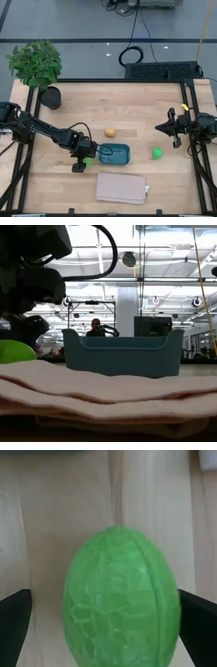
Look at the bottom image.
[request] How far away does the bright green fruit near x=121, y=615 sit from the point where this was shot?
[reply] 7.7 cm
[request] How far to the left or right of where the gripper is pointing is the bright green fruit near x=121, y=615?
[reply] 0.4 cm right
